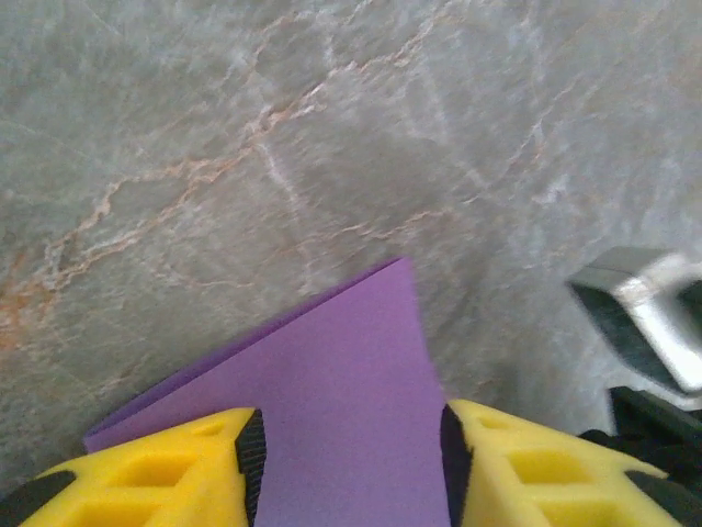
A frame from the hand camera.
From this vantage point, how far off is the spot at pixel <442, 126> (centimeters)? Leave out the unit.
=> 15.0
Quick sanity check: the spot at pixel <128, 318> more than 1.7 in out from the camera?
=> Yep
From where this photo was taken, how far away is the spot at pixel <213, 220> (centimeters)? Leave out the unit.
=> 9.9
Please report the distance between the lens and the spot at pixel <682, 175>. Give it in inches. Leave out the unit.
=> 13.3
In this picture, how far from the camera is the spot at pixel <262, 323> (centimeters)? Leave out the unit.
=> 10.7
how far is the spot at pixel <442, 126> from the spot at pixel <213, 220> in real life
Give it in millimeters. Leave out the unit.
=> 90
